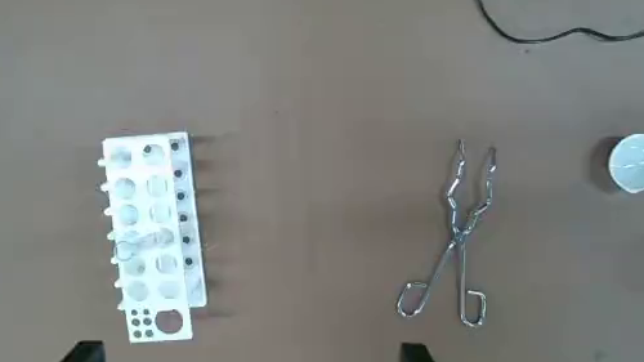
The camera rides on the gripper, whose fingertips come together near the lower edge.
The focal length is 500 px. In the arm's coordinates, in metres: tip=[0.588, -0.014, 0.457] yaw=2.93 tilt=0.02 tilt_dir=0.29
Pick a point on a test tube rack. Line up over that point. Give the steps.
Test tube rack: at (155, 238)
Spot straight below the gripper: (288, 178)
Gap right in the image ≈ -0.139 m
Gap up in the image ≈ -0.052 m
Image right, in the arm's axes = (cos(yaw), sin(yaw)) = (cos(2.93), sin(2.93)) = (-0.978, 0.210)
Image up, in the arm's axes = (-sin(yaw), cos(yaw)) = (-0.210, -0.978)
Move = gap right × image right + gap up × image up = -0.139 × (-0.978, 0.210) + (-0.052) × (-0.210, -0.978) = (0.147, 0.022) m
New position = tip + move = (0.588, -0.014) + (0.147, 0.022) = (0.735, 0.008) m
Length of the move = √(0.147² + 0.022²) = 0.149 m
Lined up already (within 0.02 m)? 0.149 ≥ 0.02, so no
